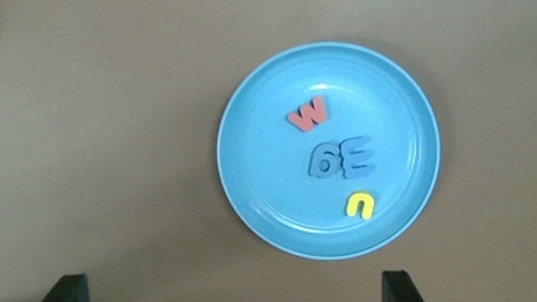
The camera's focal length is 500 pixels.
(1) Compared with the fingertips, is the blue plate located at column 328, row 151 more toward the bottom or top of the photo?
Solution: Top.
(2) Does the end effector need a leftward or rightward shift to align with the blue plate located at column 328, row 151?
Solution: Right.
